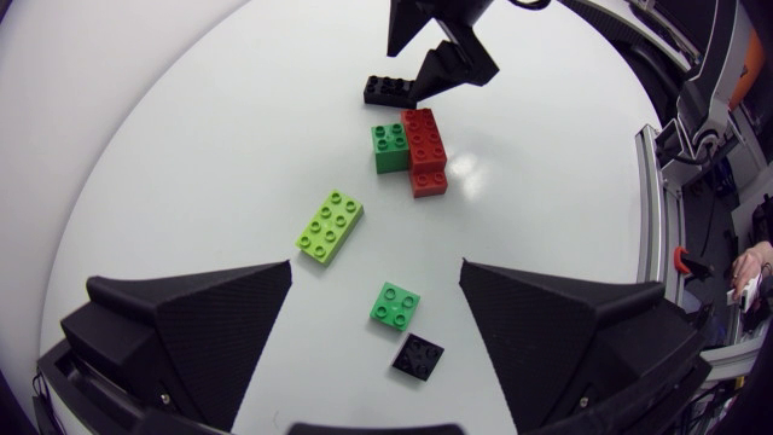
(1) Give your best guess for how wide the lime brick near <329, 226> is. I need it in mm. A rough figure will do.
Solution: I'd estimate 34 millimeters.
(2) How long is the lime brick near <329, 226>, as best you can tell? I need it in mm. A rough figure will do.
Solution: Estimated 62 millimeters.
(3) What's the camera's distance to the small black brick near <417, 355>? I need it in mm. A rough figure will do.
Solution: Somewhere near 188 millimeters.
(4) Find the distance between the small green brick near <395, 303> and the camera. I need it in mm. A rough figure will do.
Solution: 207 millimeters, roughly.
